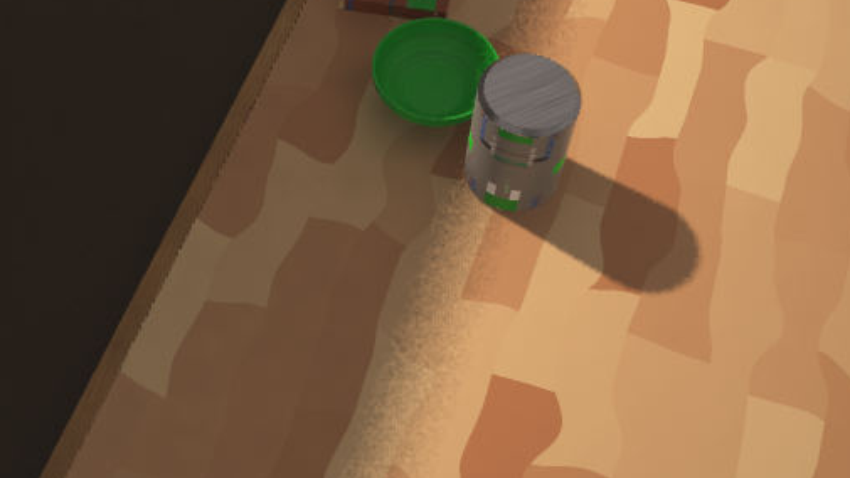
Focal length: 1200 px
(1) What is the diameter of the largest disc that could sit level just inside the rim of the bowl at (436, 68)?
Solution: 9.8 centimeters
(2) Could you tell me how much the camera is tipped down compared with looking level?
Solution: 60°
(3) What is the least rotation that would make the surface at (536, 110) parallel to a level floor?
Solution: 0°
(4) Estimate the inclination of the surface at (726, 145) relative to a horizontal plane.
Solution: 0°
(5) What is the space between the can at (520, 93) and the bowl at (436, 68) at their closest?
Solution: 0.9 centimeters
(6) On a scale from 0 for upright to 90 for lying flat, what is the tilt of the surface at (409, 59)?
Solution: 57°
